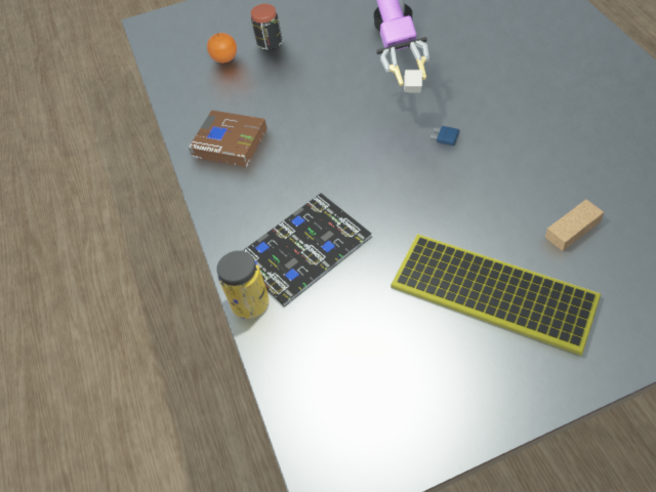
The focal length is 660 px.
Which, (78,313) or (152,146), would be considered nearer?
(78,313)

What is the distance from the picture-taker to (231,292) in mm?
1163

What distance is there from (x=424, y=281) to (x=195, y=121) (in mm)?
702

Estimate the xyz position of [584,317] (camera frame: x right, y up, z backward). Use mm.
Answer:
(449, -125, -1141)

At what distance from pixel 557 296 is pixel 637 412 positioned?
3.276 feet

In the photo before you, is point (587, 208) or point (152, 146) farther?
point (152, 146)

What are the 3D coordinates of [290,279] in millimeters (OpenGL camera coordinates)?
(-71, -63, -1265)

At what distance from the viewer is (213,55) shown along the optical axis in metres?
1.661

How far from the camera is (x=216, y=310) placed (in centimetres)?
231.6

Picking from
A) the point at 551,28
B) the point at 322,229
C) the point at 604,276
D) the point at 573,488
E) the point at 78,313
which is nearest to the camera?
the point at 604,276

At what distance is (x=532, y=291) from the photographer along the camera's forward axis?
118.7 cm

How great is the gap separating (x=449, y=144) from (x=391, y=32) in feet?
0.897

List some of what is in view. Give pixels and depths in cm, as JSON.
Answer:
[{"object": "book", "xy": [305, 247], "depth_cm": 130.6}, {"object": "box", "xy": [228, 138], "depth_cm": 148.4}, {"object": "charger", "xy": [446, 135], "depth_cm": 144.3}]

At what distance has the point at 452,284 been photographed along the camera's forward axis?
1212mm

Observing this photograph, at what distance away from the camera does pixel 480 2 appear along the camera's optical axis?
5.711 ft

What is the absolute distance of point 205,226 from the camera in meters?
1.383

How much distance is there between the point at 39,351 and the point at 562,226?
1.808m

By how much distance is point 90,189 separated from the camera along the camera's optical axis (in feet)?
8.955
